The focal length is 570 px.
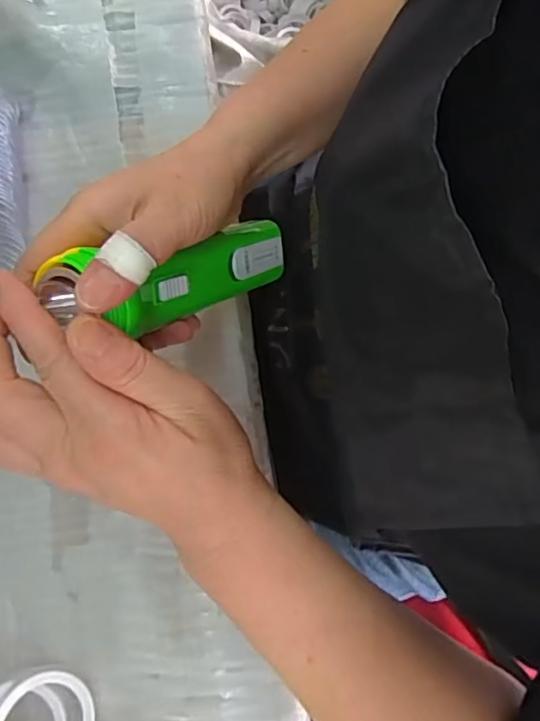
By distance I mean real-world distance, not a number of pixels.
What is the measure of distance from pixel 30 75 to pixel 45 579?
0.331 m

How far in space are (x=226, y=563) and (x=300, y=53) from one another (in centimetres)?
27.6

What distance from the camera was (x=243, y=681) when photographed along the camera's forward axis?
361 millimetres

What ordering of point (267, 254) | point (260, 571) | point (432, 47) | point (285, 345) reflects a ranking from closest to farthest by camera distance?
point (432, 47) < point (260, 571) < point (267, 254) < point (285, 345)

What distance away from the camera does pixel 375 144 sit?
216 mm

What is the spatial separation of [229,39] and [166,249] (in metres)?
0.532

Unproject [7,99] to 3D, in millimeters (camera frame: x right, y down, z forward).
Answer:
(-184, -183, 374)

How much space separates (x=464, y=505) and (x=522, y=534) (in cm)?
2.0

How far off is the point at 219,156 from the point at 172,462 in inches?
5.77

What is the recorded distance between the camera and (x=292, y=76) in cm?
30.8

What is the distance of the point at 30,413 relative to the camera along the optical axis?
24.1cm

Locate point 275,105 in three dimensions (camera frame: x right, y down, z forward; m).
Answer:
(0.003, -0.146, 0.302)

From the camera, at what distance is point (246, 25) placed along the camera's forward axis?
79.8 centimetres

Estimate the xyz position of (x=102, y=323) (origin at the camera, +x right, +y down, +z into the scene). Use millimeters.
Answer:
(-67, -17, 234)

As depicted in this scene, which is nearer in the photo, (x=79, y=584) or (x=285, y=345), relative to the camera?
(x=79, y=584)

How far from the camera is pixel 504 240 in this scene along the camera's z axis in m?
0.178

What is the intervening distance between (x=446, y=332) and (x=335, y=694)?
0.175 meters

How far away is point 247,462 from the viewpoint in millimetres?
276

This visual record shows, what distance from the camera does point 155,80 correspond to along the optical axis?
0.386 meters

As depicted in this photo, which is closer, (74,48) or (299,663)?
(299,663)

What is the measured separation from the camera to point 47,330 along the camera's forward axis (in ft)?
0.783

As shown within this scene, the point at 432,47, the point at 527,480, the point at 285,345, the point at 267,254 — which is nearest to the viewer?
the point at 527,480

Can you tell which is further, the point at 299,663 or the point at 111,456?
the point at 299,663
